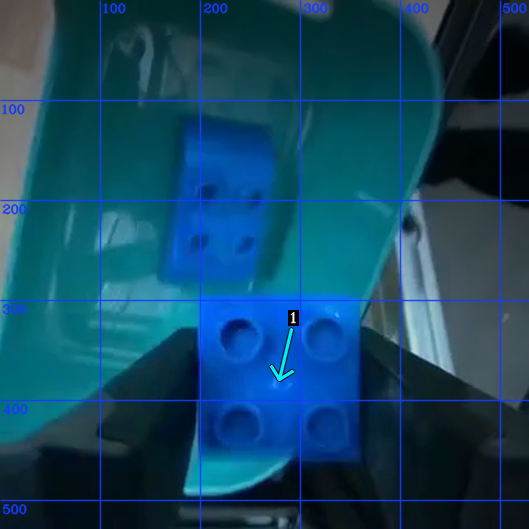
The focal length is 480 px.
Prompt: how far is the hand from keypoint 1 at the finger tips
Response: Around 2.0 cm.

